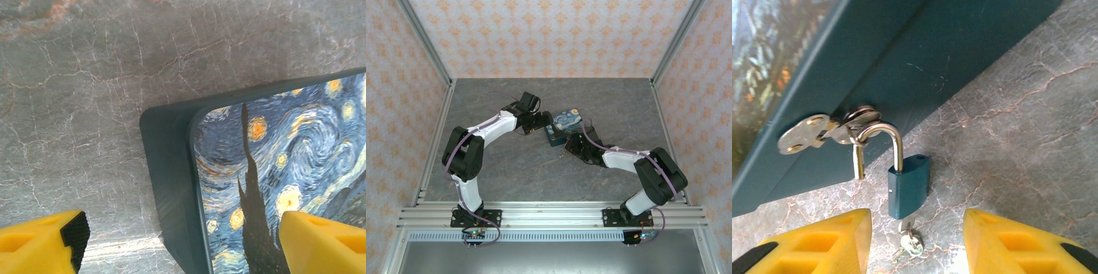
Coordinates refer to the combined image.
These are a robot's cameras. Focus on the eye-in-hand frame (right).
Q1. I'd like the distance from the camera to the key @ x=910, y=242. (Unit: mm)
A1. 131

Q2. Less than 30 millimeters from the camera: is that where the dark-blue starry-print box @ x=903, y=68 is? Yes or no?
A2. no

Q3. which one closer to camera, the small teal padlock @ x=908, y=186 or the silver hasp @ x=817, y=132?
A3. silver hasp

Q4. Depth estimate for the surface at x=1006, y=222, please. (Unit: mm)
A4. 77

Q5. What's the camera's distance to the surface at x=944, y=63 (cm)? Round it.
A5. 8

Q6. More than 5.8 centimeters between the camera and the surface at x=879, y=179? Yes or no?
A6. yes

